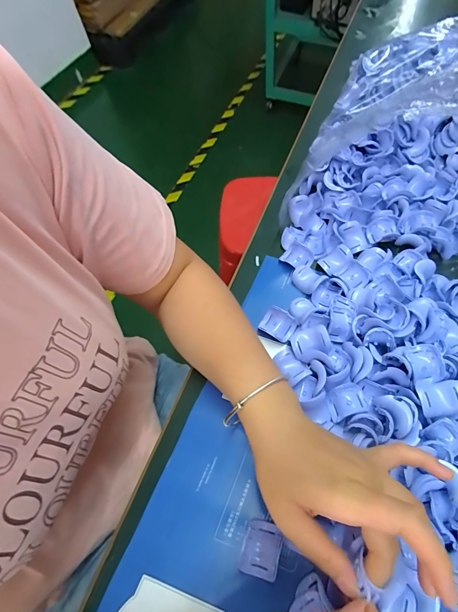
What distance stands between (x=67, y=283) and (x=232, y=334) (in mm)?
136

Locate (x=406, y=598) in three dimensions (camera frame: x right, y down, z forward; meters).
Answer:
(0.131, 0.215, 0.206)

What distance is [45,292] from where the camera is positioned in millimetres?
222

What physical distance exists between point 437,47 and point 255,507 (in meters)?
0.602

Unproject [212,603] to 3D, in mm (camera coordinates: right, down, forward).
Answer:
(-10, 233, 244)

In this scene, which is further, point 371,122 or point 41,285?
point 371,122

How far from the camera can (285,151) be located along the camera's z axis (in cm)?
169.8

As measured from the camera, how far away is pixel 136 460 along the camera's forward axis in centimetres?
38.2

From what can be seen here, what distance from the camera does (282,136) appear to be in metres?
1.763

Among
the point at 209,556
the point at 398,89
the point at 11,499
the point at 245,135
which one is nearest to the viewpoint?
the point at 11,499

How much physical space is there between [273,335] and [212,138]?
1672 mm

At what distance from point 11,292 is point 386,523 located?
0.243m

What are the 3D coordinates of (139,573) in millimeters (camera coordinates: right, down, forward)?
(-68, 217, 263)

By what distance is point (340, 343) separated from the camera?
0.336 m

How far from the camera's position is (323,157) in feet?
1.446

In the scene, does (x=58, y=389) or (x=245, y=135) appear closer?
(x=58, y=389)

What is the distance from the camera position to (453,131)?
0.412 m

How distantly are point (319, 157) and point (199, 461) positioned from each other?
1.325ft

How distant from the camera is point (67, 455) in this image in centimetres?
24.5

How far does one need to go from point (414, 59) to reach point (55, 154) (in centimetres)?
48.4

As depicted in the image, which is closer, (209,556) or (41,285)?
(41,285)

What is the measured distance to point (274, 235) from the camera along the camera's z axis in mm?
423

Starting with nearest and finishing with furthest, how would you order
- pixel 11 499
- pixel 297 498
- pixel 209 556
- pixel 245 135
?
pixel 297 498, pixel 11 499, pixel 209 556, pixel 245 135
